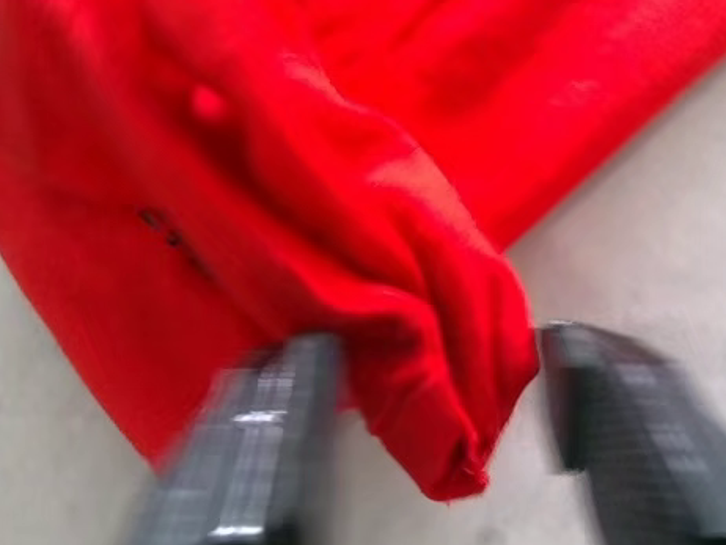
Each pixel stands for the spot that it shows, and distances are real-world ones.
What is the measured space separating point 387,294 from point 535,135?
4.3 cm

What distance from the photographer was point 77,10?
90mm

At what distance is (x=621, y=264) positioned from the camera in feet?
0.38

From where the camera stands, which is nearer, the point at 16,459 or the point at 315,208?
the point at 315,208

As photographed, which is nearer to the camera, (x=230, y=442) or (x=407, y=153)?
(x=230, y=442)

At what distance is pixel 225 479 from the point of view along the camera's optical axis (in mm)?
62

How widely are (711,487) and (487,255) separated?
46mm

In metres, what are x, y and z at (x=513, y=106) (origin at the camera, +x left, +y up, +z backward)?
(-0.028, 0.030, -0.112)

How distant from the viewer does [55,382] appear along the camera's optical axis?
0.460 feet

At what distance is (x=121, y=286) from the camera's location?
123mm

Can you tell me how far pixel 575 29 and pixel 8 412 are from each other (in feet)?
0.48

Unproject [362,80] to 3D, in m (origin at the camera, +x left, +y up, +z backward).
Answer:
(0.000, 0.036, -0.116)

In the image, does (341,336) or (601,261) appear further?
(601,261)

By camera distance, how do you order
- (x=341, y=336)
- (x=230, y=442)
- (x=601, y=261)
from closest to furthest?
(x=230, y=442)
(x=341, y=336)
(x=601, y=261)

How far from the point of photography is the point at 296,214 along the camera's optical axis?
9.3 centimetres

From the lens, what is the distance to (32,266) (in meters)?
0.13

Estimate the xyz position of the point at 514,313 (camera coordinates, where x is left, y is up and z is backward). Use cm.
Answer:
(-2.4, -0.6, -9.5)

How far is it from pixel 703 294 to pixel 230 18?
0.312 feet

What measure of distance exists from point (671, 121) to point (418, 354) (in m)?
0.07

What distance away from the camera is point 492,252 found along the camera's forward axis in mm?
96

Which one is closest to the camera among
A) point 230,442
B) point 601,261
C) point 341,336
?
point 230,442

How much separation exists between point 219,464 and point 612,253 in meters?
0.09

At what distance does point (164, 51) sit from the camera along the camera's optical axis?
3.57 inches
